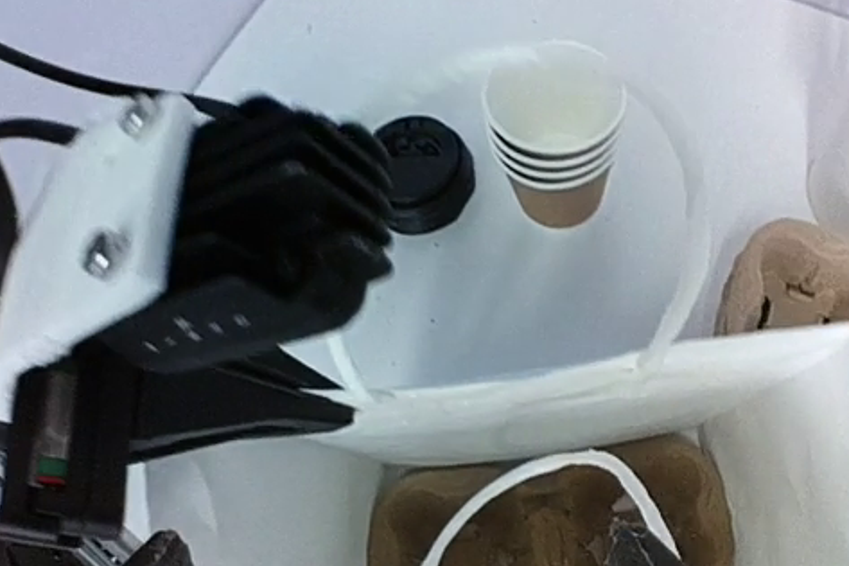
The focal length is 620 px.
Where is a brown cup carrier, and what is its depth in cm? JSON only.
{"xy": [560, 532], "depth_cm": 32.6}
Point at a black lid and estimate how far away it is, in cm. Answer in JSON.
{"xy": [426, 166], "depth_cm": 46.6}
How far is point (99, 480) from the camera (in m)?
0.114
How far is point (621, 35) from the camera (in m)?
0.521
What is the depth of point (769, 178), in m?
0.427
